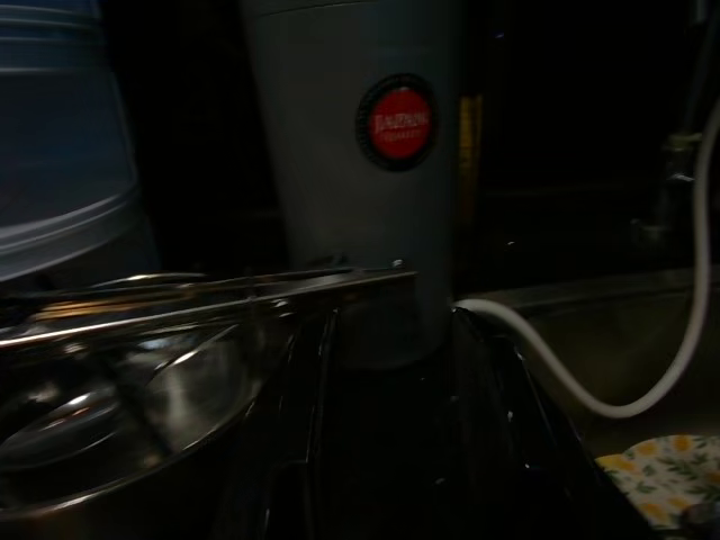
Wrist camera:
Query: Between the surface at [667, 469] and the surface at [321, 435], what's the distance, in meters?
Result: 0.485
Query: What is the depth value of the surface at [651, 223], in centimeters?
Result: 46.4
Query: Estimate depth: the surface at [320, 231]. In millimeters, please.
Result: 254
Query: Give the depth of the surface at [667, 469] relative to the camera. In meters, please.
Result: 0.416
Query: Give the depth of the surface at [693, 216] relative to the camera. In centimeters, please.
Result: 41.4
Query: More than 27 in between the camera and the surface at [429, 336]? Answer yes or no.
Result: no
